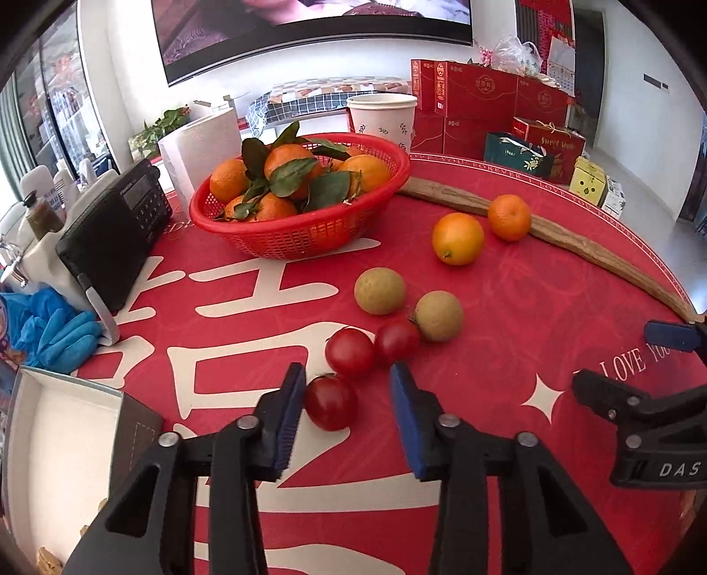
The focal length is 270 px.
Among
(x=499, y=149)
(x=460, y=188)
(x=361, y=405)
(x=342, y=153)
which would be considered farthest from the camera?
(x=499, y=149)

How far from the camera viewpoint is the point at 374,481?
3.75 inches

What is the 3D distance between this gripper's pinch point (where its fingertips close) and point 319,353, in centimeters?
1.8

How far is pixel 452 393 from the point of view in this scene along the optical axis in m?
0.12

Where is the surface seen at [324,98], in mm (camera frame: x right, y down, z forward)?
(-104, -980, 1040)

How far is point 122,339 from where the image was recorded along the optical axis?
0.16 m

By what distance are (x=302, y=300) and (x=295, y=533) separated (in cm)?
12.7

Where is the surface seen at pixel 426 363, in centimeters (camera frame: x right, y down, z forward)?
(4.0, 3.0, 12.8)

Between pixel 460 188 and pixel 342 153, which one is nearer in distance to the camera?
pixel 342 153

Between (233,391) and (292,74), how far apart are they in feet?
5.64

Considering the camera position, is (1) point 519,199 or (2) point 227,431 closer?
(2) point 227,431

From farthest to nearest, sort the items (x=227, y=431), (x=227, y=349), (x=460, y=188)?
(x=460, y=188)
(x=227, y=349)
(x=227, y=431)

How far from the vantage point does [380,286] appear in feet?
0.45

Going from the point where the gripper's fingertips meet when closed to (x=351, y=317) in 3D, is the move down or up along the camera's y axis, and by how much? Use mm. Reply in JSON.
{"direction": "up", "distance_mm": 26}

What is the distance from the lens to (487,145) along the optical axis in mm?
916

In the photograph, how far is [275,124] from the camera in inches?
44.06

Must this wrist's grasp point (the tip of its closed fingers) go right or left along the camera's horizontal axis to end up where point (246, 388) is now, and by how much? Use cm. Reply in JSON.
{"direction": "left", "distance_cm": 5.1}

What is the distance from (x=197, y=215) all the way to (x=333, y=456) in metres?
0.16

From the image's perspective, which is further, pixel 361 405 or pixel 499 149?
pixel 499 149

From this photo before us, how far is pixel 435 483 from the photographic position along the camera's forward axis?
91 millimetres

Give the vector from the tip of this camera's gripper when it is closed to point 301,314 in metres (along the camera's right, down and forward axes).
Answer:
(-0.026, -0.028, 0.025)

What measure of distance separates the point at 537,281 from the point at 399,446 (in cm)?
14.1

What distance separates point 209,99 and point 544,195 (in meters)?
1.79

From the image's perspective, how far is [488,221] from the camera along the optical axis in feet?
0.59

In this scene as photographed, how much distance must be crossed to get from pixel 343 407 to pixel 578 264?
0.21 m

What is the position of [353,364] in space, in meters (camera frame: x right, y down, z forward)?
(0.003, 0.027, 0.116)

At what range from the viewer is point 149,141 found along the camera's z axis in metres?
1.12
